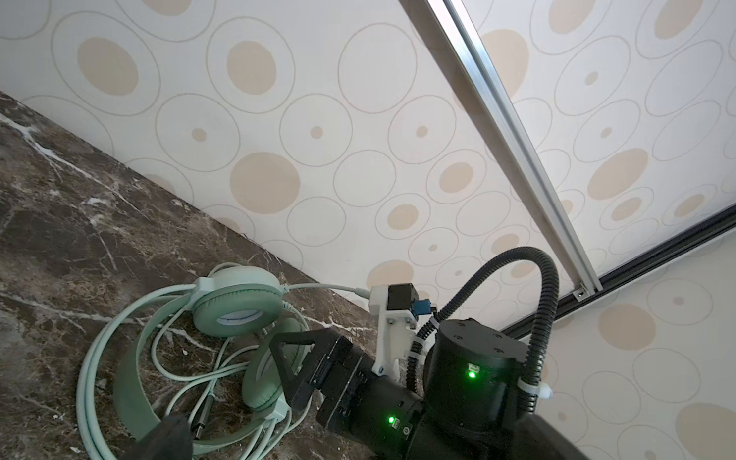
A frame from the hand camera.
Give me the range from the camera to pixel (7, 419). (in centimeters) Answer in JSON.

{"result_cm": 21.8}

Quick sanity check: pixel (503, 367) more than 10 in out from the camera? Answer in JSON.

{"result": false}

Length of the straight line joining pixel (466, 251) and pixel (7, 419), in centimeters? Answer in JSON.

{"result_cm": 68.3}

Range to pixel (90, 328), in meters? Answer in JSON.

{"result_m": 0.292}

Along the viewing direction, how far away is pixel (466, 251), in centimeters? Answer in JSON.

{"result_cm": 71.4}

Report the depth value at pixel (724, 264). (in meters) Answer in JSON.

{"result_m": 0.765}

